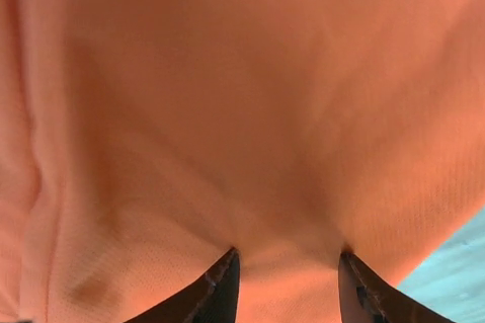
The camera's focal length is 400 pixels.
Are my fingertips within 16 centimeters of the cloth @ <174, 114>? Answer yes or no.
yes
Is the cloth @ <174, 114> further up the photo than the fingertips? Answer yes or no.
yes
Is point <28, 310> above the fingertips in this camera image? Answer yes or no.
no
